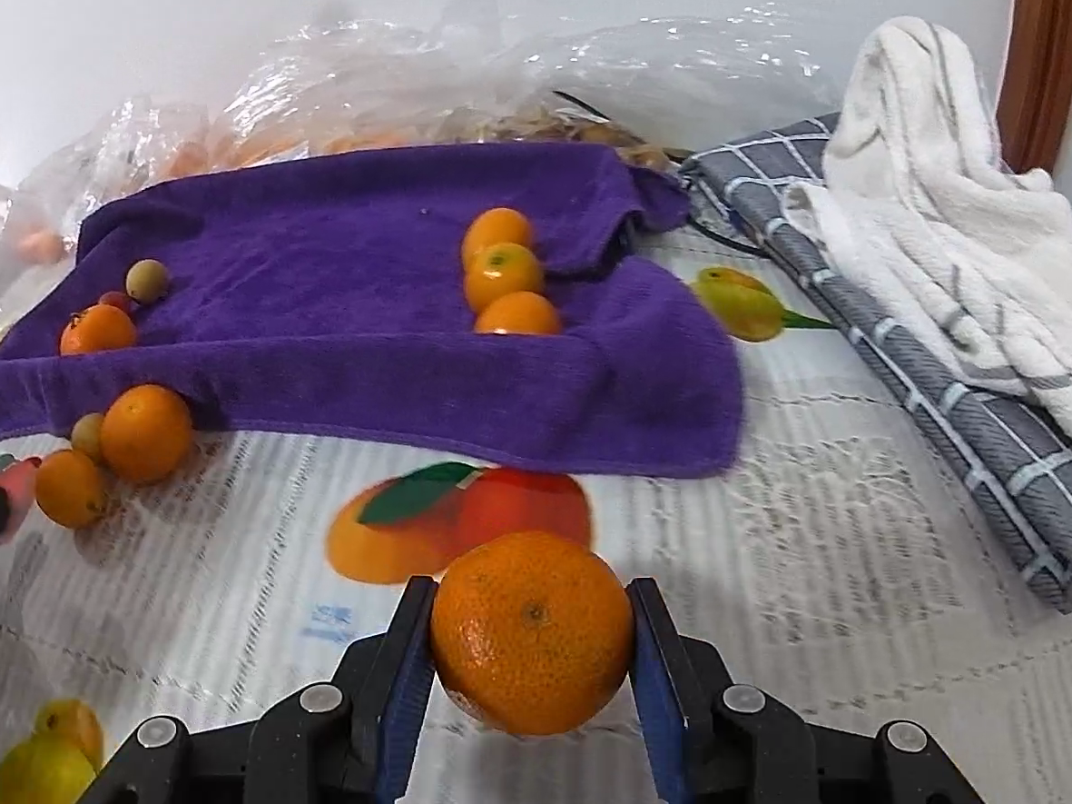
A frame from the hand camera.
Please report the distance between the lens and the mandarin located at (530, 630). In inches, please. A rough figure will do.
4 inches

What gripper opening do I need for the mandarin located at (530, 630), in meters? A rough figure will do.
0.04 meters

